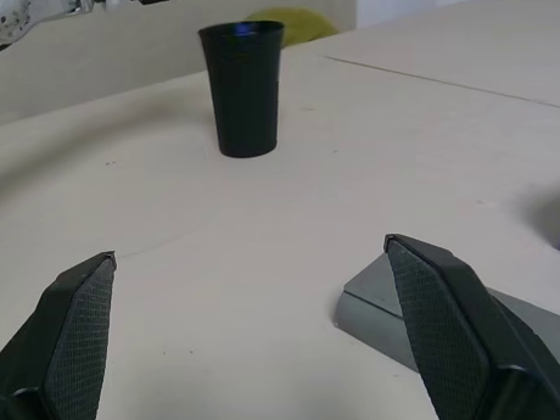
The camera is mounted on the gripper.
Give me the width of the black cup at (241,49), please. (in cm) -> Roughly 6.6 cm.
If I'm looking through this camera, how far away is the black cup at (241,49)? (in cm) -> Roughly 44.1 cm.
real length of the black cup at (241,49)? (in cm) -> Roughly 13.6 cm.
